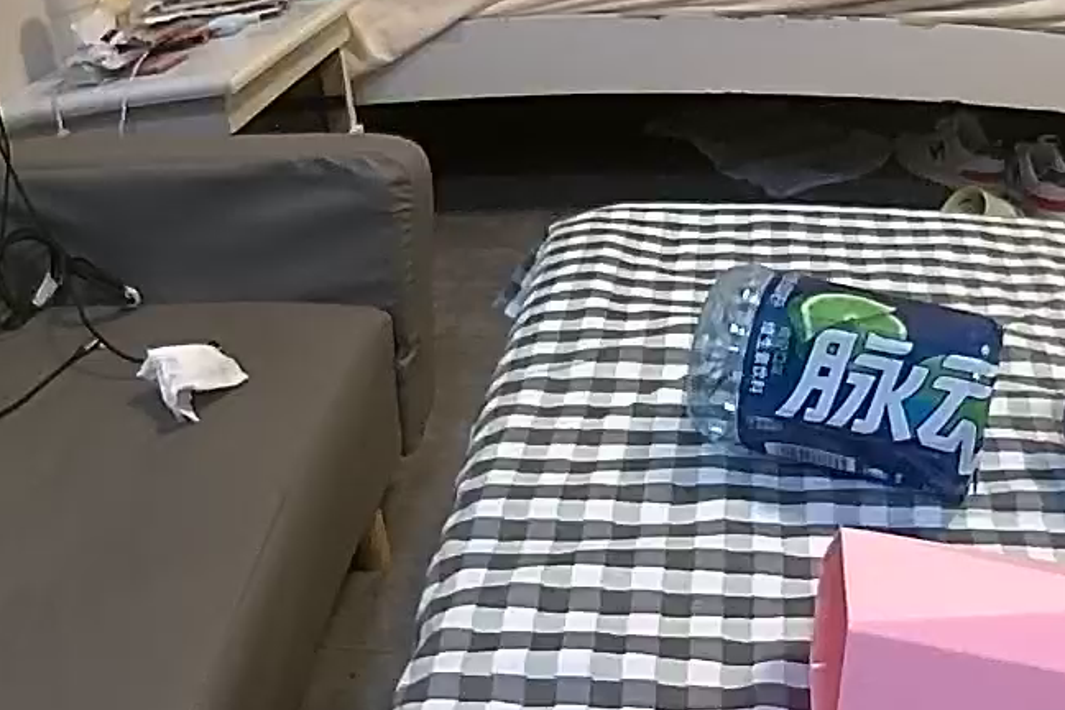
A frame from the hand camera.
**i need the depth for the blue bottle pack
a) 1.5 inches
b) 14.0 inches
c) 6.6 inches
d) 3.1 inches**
b

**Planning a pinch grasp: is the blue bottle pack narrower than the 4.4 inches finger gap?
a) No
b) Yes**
b

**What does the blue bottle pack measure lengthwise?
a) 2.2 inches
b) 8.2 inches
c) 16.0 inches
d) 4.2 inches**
d

